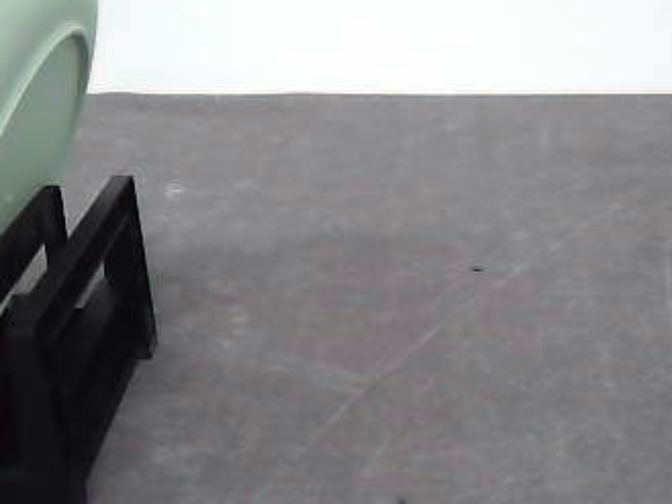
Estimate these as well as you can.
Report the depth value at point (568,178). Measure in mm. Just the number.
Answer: 564
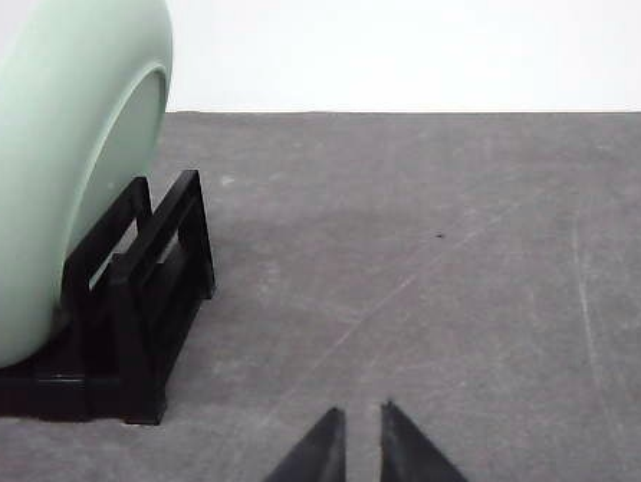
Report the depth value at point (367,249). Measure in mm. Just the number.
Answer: 441
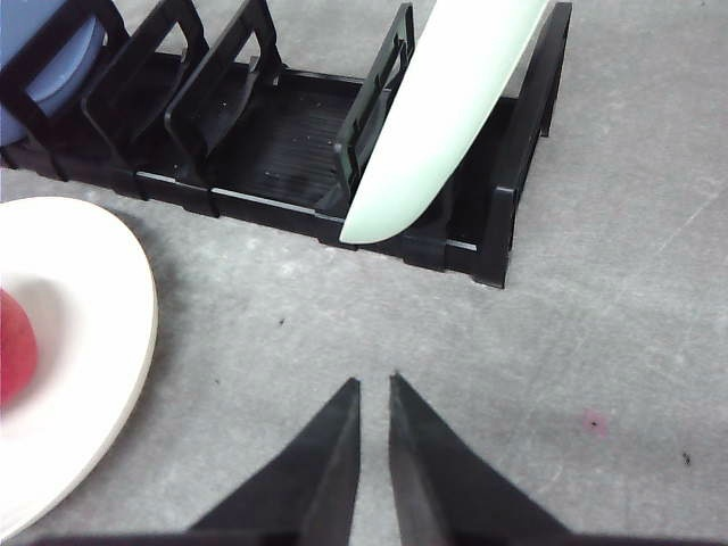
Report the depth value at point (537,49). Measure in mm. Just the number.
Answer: 238
